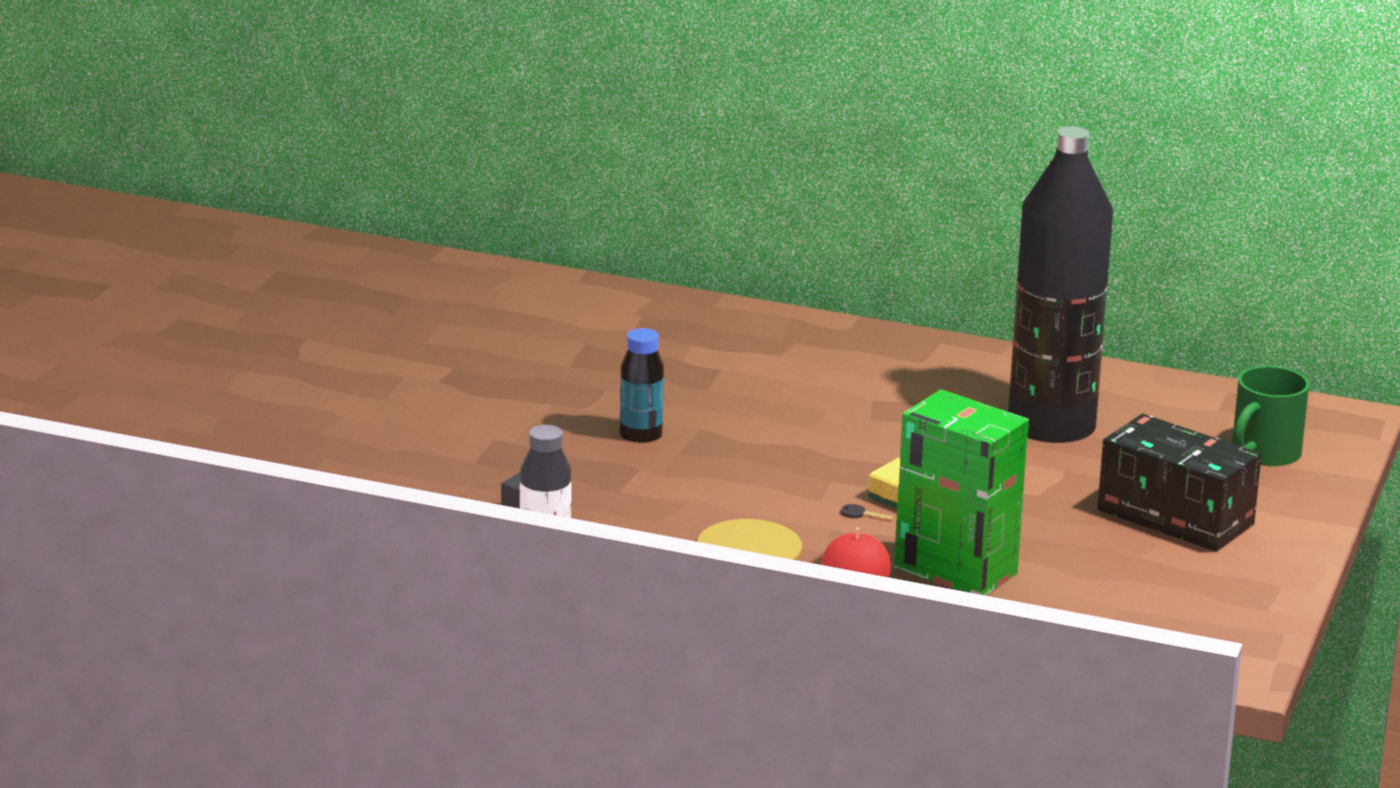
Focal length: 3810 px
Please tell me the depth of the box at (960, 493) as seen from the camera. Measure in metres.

Depth: 3.42 metres.

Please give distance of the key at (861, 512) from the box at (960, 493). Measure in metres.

It's about 0.19 metres.

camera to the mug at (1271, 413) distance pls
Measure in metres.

It's roughly 3.68 metres from the lens.

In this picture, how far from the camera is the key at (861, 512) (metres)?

It's roughly 3.59 metres from the lens.

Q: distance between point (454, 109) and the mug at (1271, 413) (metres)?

Roughly 0.97 metres.

